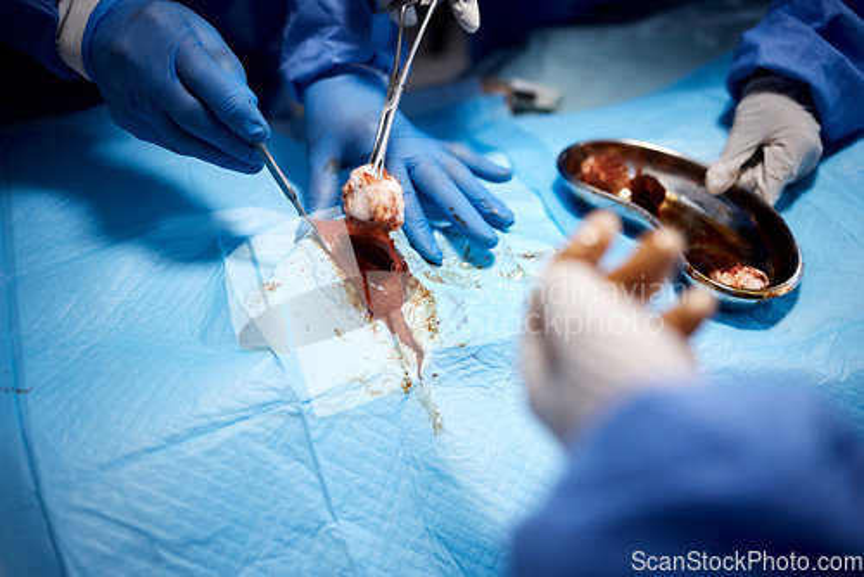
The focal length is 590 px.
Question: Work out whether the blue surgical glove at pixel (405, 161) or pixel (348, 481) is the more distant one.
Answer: blue surgical glove at pixel (405, 161)

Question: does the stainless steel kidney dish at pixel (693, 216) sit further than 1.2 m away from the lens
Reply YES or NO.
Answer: NO

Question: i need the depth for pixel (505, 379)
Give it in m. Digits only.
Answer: 0.400

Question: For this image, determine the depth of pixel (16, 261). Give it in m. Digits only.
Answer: 0.421

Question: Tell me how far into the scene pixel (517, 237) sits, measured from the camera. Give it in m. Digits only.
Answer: 0.482

